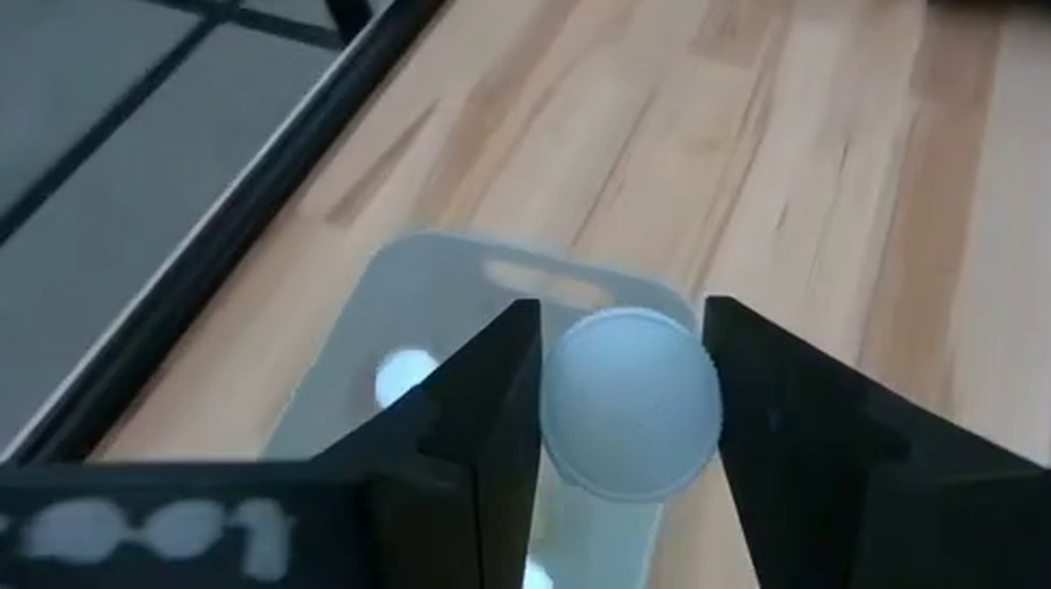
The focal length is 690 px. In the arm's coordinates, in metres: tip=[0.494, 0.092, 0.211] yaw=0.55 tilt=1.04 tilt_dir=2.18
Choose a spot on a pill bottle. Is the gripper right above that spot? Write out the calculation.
Pill bottle: pixel (626, 402)
Spot straight below the gripper: (633, 333)
Error right in the image: about -0.002 m
Error up in the image: about -0.015 m
Image right, in the arm's axes = (cos(yaw), sin(yaw)) = (cos(0.55), sin(0.55)) = (0.853, 0.523)
Image up, in the arm's axes = (-sin(yaw), cos(yaw)) = (-0.523, 0.853)
Move = error right * image right + error up * image up = -0.002 * (0.853, 0.523) + (-0.015) * (-0.523, 0.853) = (0.006, -0.014) m
Goal = tip + move = (0.494, 0.092) + (0.006, -0.014) = (0.500, 0.078) m
Distance to move = sqrt(0.006^2 + (-0.014)^2) = 0.015 m
Lined up (within 0.02 m)? 0.015 < 0.02, so yes
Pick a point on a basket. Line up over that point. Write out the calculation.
Basket: pixel (441, 295)
Spot straight below the gripper: (633, 333)
Error right in the image: about -0.091 m
Error up in the image: about 0.124 m
Image right, in the arm's axes = (cos(yaw), sin(yaw)) = (cos(0.55), sin(0.55)) = (0.853, 0.523)
Image up, in the arm's axes = (-sin(yaw), cos(yaw)) = (-0.523, 0.853)
Move = error right * image right + error up * image up = -0.091 * (0.853, 0.523) + 0.124 * (-0.523, 0.853) = (-0.142, 0.058) m
Goal = tip + move = (0.494, 0.092) + (-0.142, 0.058) = (0.352, 0.150) m
Distance to move = sqrt((-0.142)^2 + 0.058^2) = 0.153 m
Lined up already (within 0.02 m)? 0.153 >= 0.02, so no
